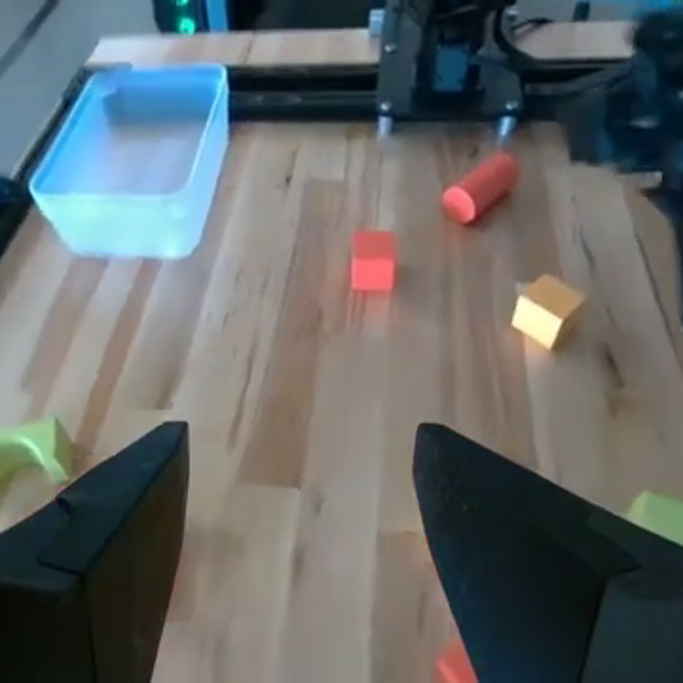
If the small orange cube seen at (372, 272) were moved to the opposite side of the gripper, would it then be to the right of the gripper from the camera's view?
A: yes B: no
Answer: B
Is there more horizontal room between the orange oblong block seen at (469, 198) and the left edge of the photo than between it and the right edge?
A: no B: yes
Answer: B
